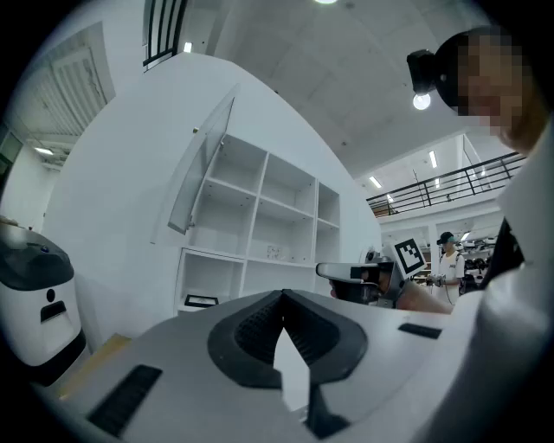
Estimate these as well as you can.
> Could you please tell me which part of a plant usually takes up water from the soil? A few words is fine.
The roots
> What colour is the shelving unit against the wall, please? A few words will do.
It is white.
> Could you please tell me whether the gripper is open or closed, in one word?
Closed
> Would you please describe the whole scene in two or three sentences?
A black gripper is seen through a wide fisheye lens in a bright indoor space, facing a white shelving unit with several compartments and an open panel. A person wearing head-mounted gear is close by on the right, and another person stands further back. A rounded white and black machine is on the left, and there are railings on an upper level.
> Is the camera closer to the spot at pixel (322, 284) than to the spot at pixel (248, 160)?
no
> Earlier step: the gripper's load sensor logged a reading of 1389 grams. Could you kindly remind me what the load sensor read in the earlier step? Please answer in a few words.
1389 grams
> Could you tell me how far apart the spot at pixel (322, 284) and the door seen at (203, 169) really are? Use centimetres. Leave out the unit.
117
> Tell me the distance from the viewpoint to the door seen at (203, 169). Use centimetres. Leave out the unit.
46
